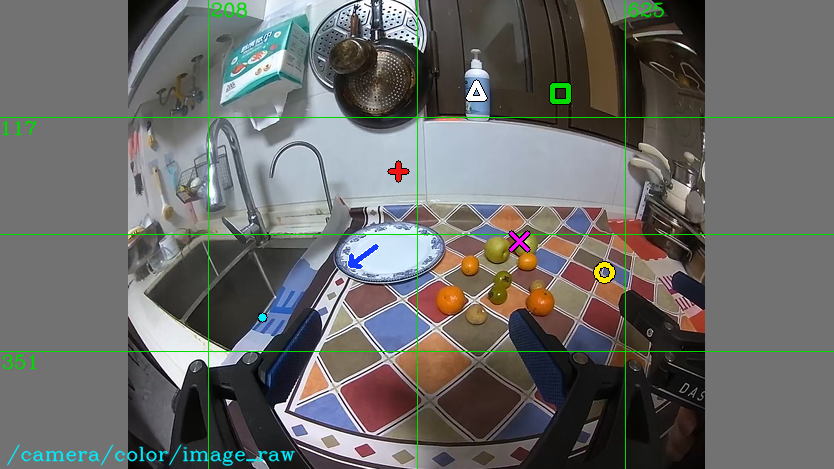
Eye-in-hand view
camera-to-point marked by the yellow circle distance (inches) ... 13.5
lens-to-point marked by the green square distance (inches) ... 17.6
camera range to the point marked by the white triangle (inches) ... 17.2
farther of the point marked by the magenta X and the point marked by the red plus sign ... point marked by the red plus sign
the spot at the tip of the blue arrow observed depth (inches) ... 16.0
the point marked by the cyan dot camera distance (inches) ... 13.0
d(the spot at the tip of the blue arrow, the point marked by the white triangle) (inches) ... 18.6
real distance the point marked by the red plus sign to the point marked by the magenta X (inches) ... 12.9
